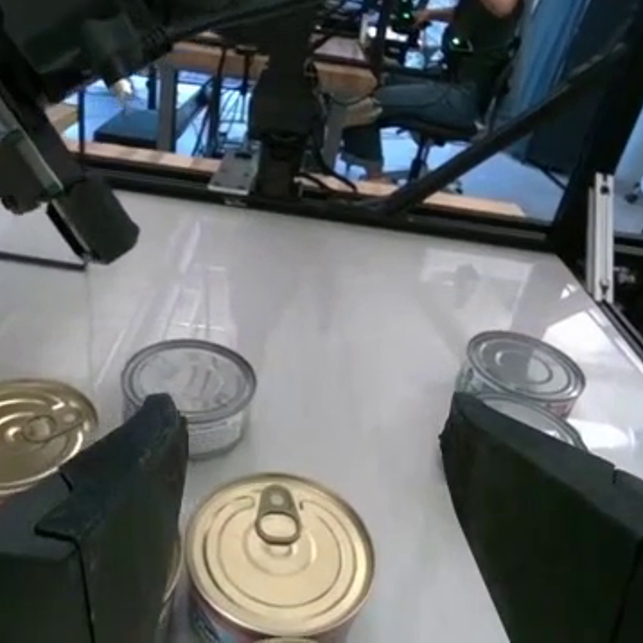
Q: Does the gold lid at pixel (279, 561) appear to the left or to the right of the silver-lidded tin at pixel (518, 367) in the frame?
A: Left
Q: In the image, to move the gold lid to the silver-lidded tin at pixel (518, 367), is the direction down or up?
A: Up
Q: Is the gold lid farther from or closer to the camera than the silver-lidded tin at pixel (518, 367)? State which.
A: Closer
